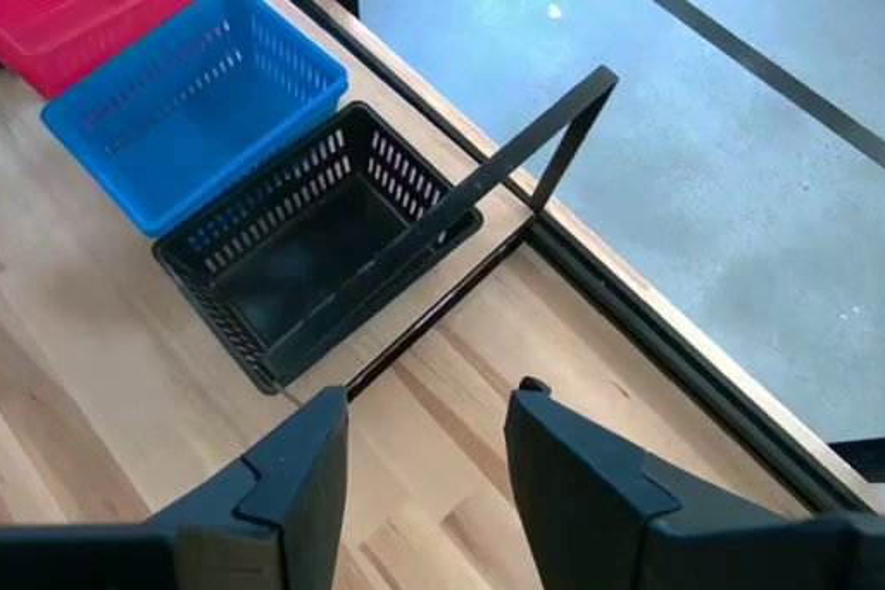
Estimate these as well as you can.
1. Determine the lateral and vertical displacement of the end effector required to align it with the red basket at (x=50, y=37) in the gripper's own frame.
22.8cm left and 9.7cm up
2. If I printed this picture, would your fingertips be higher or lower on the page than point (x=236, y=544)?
Higher
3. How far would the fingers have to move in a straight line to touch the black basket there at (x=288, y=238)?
About 28.3cm
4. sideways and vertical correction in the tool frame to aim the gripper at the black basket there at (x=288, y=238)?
7.2cm left and 3.0cm down
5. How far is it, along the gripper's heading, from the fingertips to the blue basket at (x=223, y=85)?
About 35.0cm
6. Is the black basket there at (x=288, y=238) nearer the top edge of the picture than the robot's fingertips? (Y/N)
Y
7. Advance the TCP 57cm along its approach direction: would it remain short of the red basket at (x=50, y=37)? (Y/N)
N
